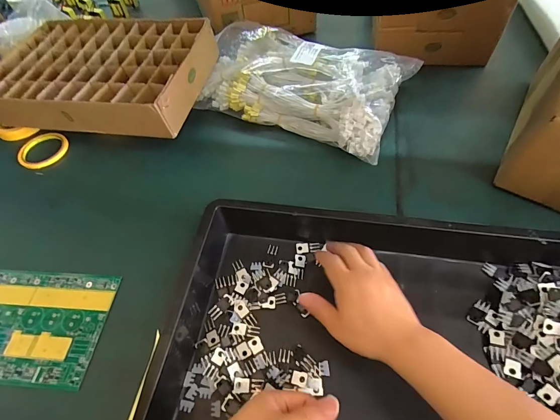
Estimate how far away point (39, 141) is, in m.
0.64
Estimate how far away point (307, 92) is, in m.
0.58
